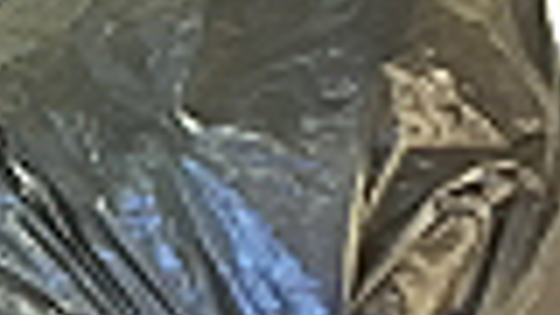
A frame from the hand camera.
At what distance from the camera does the spot at pixel (164,115) appear (inches)? 5.9 in
At what distance from the camera does the spot at pixel (199,283) appear (inches)? 5.3 in
At what distance from the camera does the spot at pixel (304,80) appear (inches)? 6.0 in
At what distance from the camera does the spot at pixel (409,213) appear (inches)? 5.5 in
At what distance from the camera does the spot at pixel (241,199) appear (inches)? 5.3 in
